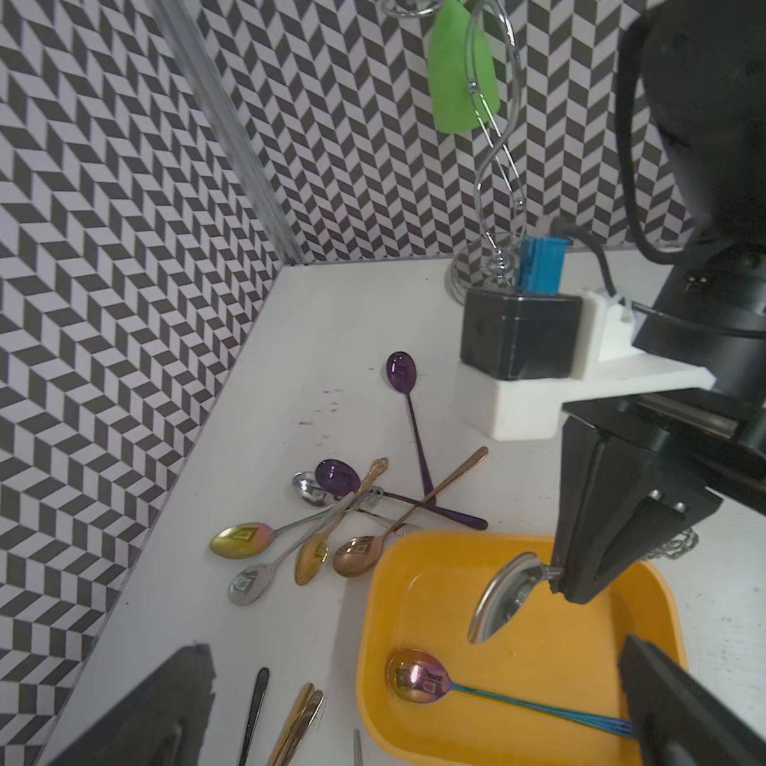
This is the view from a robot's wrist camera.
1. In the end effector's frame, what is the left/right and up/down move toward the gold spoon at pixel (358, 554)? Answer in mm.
left by 31; down by 250
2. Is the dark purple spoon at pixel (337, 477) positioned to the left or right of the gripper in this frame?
left
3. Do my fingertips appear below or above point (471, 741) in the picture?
above
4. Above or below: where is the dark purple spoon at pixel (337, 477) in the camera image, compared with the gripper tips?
above
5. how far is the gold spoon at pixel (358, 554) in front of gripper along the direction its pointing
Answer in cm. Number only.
27.8
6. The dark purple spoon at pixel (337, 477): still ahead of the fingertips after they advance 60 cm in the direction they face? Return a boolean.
false
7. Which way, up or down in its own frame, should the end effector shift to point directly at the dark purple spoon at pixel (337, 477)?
down
